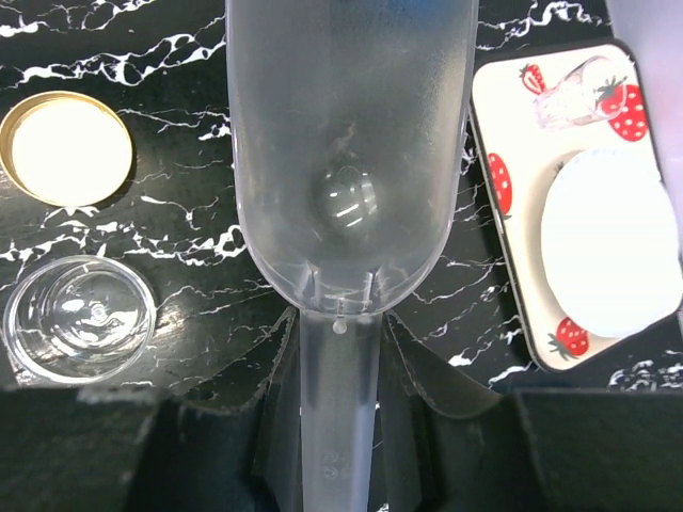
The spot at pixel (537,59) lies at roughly 46.7 centimetres from the camera.
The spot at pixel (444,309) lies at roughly 42.7 centimetres from the camera.
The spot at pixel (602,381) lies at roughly 50.0 centimetres from the camera.
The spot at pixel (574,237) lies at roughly 46.2 centimetres from the camera.
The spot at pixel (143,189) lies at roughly 33.4 centimetres from the camera.
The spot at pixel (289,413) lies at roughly 9.6 centimetres from the camera.
